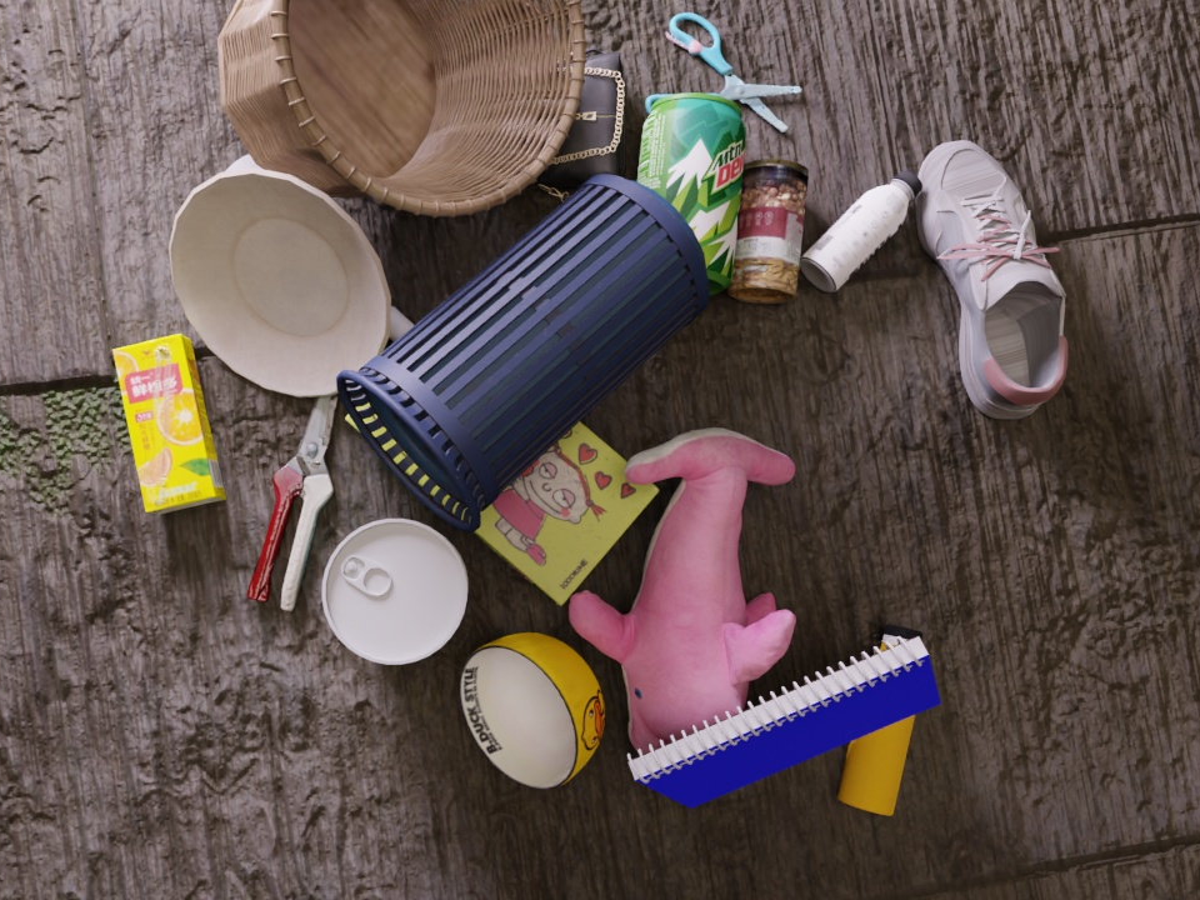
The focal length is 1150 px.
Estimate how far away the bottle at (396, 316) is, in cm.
92.1
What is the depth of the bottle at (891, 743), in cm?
90.5
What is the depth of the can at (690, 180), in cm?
91.7
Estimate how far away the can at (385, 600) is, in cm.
85.5
